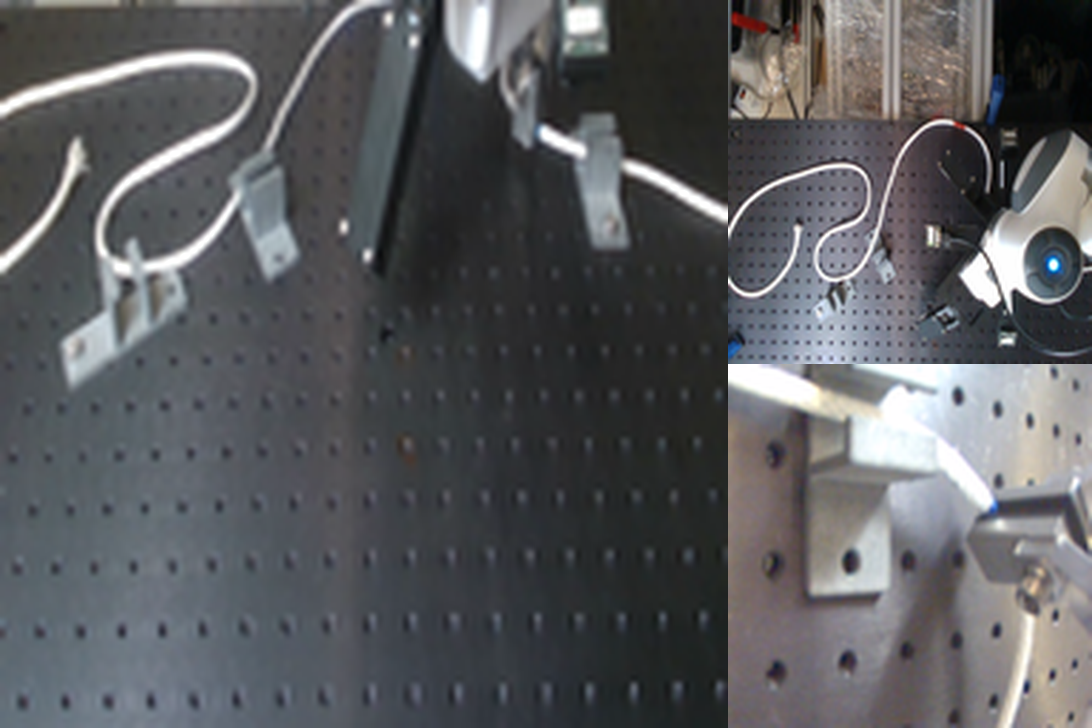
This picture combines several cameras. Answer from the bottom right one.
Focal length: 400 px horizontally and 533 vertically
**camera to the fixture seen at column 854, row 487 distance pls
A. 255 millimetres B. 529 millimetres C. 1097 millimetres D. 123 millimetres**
D

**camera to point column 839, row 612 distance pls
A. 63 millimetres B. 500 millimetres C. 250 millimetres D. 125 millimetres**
D

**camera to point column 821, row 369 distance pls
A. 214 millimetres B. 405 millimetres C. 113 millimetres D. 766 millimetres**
C

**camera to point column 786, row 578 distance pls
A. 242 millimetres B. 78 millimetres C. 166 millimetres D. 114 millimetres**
D

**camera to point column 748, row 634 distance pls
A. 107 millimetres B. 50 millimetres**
A

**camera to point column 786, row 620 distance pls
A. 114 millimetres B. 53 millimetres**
A

